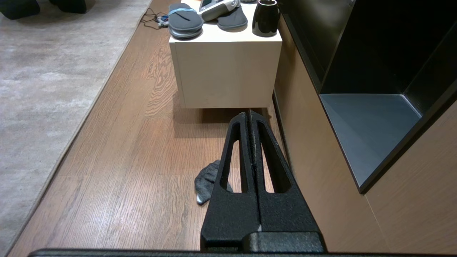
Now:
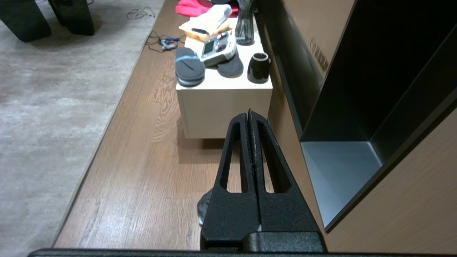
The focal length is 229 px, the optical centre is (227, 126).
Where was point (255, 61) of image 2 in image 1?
[262, 7]
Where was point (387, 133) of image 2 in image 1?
[428, 80]
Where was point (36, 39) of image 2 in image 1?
[23, 16]
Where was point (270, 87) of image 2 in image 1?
[280, 40]
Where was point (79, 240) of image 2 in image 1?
[56, 220]
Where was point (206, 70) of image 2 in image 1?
[204, 24]
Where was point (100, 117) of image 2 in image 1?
[88, 91]
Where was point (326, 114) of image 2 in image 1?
[353, 54]
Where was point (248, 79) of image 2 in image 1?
[253, 33]
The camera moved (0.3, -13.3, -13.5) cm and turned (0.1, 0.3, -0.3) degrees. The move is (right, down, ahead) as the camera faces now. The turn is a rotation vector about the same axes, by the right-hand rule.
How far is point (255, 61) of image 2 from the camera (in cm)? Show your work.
In image 1: (262, 7)
Lens distortion: small
Corrected for the turn = (262, 7) rotated by (-0.1, -0.3, 0.3) degrees = (261, 8)
Parallax in y = 8 - 61 = -53 px
Pixels from centre = 8 - 126 = -118 px
Depth = (focal length * move down - pixels from centre * move ahead) / parallax = (229 * (-13.3) - (-118) * (-13.5)) / (-53) = (-3045.7 - 1593) / (-53) = -4638.7 / (-53) = 87.5 cm
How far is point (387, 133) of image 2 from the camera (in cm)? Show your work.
In image 1: (428, 80)
Lens distortion: too large to triangulate
Depth by eye ≈ 70.2 cm
